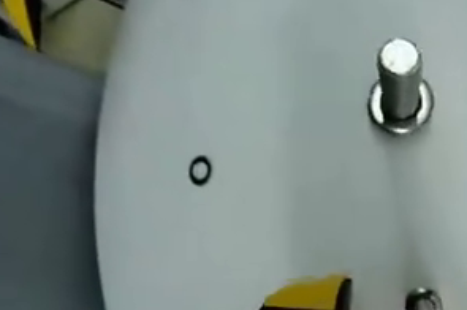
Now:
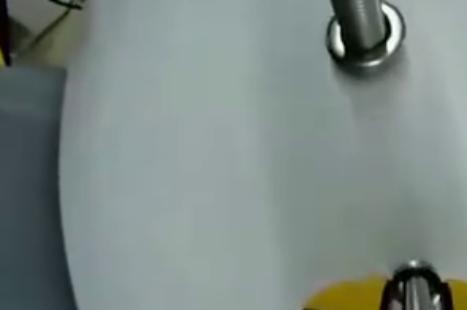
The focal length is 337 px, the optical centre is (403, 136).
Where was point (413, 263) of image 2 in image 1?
[421, 289]
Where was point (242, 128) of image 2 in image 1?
[285, 168]
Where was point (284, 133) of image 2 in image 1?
[322, 177]
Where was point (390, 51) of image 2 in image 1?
[420, 121]
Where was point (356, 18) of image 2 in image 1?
[398, 99]
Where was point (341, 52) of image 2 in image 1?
[379, 118]
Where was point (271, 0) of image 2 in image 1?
[315, 52]
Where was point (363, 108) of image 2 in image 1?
[395, 167]
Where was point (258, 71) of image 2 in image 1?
[302, 119]
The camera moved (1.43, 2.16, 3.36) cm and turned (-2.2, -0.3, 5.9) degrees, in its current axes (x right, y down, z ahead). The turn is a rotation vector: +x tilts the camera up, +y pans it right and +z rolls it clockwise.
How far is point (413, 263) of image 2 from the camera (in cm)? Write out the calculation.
Match in image 1: (421, 289)
Lens distortion: too large to triangulate
Estimated depth ~ 13.8 cm
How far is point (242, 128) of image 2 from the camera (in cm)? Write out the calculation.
Match in image 1: (285, 168)
Lens distortion: too large to triangulate
Estimated depth ~ 15.3 cm
